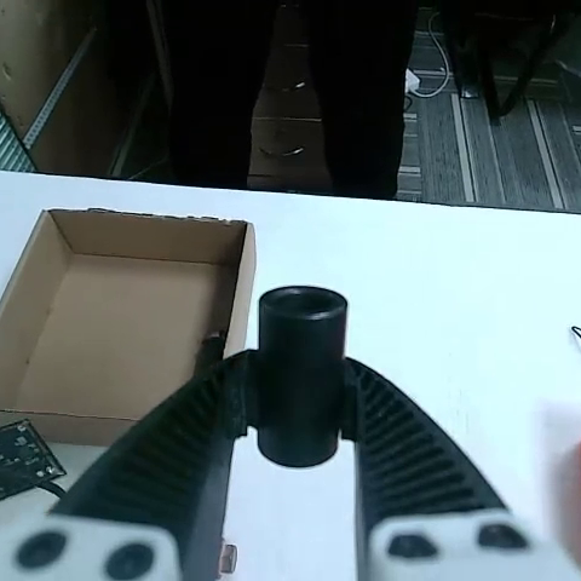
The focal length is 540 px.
(1) So how long's the upright black sleeve at x=301, y=369? Roughly is fine.
Solution: ~5 centimeters
(2) Is the breadth of the upright black sleeve at x=301, y=369 smaller than 1 centimeter? True or false?
Solution: false
(3) How far does the camera sit from the upright black sleeve at x=301, y=369? Roughly is fine.
Solution: ~13 centimeters
